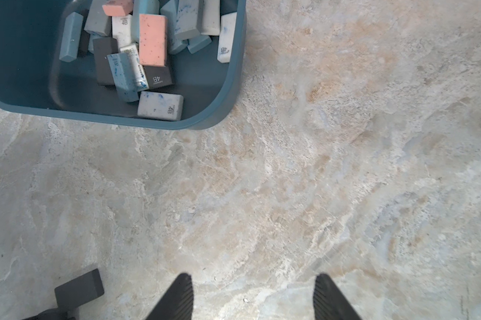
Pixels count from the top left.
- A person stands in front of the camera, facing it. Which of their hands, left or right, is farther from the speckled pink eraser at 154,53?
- Left.
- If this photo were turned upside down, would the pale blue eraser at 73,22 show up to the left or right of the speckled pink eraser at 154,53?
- Right.
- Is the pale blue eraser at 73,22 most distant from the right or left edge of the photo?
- Right.
